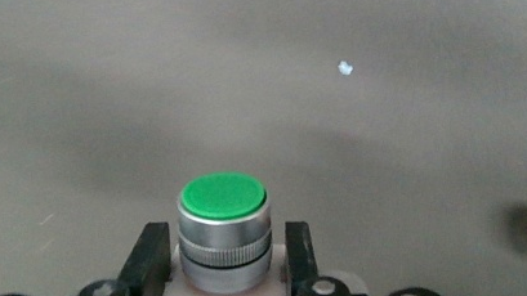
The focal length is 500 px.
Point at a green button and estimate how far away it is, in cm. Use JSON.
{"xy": [217, 194], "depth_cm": 14.5}
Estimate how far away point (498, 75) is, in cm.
22.8
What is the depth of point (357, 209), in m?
0.260
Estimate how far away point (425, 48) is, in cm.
22.4
